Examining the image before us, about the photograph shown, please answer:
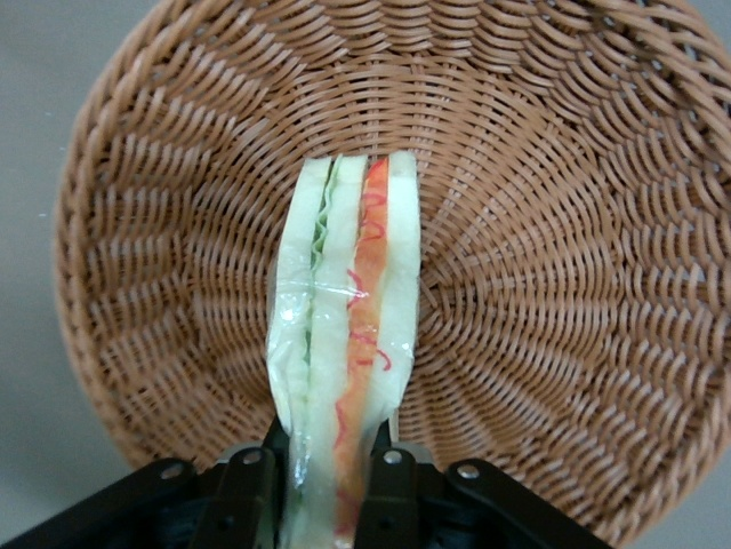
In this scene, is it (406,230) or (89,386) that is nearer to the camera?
(406,230)

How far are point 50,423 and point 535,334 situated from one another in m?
0.292

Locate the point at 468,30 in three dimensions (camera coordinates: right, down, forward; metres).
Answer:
(0.040, -0.100, 0.176)

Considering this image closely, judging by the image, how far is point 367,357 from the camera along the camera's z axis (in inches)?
5.40

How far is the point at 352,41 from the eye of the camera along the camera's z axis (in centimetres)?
18.7

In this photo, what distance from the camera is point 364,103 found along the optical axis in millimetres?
199

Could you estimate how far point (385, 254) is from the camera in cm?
14.8

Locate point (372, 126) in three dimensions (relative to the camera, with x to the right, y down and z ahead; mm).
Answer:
(2, -70, 201)

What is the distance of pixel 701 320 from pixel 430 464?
137 millimetres

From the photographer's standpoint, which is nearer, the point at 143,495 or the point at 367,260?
the point at 143,495

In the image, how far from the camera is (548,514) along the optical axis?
0.094 metres

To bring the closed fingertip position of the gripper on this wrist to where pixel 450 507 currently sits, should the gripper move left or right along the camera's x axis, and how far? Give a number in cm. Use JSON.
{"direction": "right", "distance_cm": 3.2}

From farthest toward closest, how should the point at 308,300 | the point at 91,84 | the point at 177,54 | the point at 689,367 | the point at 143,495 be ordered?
1. the point at 91,84
2. the point at 689,367
3. the point at 177,54
4. the point at 308,300
5. the point at 143,495

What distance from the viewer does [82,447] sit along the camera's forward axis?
27.7cm

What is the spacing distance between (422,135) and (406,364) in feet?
0.363

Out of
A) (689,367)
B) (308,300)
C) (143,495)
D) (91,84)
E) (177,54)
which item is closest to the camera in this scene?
(143,495)

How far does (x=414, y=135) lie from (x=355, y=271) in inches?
3.45

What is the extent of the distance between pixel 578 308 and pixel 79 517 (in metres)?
0.205

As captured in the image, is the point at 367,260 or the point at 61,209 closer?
the point at 367,260

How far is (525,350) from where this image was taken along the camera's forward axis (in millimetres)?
222

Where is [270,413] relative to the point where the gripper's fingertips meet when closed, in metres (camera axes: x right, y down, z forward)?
(-0.042, 0.021, 0.081)

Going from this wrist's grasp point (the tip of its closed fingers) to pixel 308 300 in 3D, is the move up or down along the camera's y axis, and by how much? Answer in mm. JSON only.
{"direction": "up", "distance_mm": 46}

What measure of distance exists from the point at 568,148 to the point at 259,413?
0.205 metres

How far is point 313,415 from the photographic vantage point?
13.1 centimetres

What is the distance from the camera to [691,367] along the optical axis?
185 mm

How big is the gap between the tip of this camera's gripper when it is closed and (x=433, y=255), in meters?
0.092

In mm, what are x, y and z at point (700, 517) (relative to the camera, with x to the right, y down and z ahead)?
(193, 138, 257)
